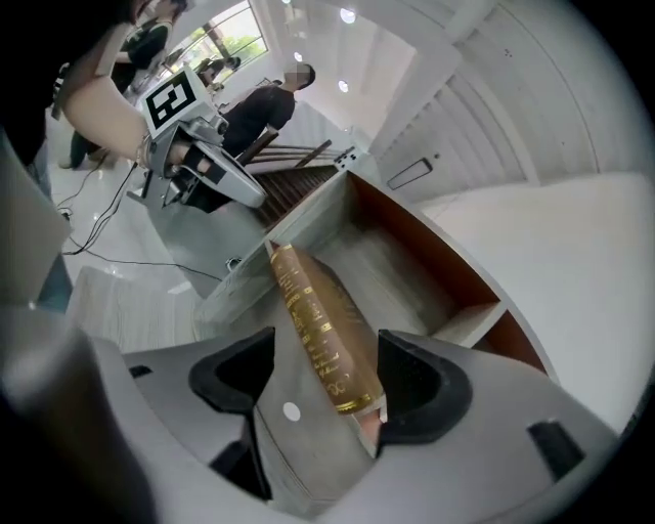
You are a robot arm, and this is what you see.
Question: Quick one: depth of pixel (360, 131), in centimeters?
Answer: 424.1 centimeters

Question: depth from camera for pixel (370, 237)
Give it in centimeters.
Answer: 34.1 centimeters

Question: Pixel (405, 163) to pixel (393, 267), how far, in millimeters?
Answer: 2714 millimeters

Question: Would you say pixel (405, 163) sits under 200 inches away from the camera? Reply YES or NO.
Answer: YES

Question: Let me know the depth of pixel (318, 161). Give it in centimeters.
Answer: 483.0 centimeters

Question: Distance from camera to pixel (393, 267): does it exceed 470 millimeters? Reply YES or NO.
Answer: NO

